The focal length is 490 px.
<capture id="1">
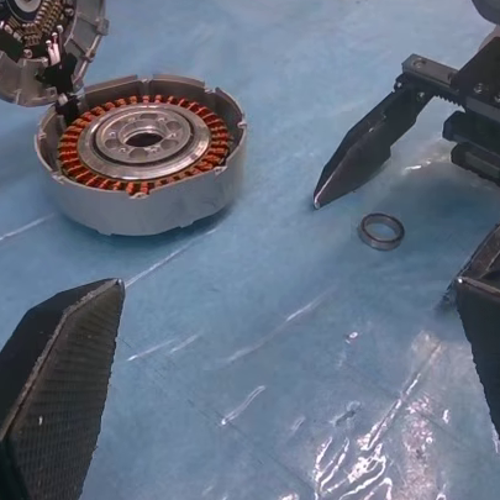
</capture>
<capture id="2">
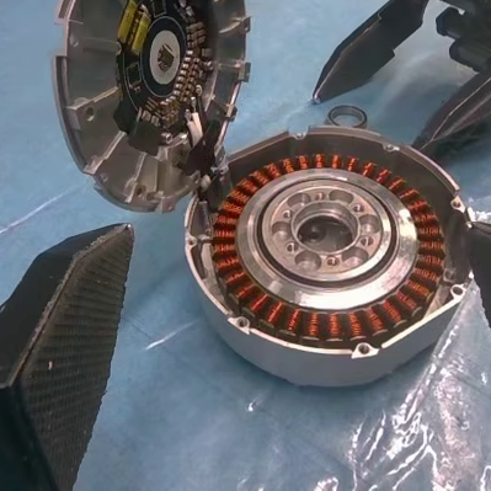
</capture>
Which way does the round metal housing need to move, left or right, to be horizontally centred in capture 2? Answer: left
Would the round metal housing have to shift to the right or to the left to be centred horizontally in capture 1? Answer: right
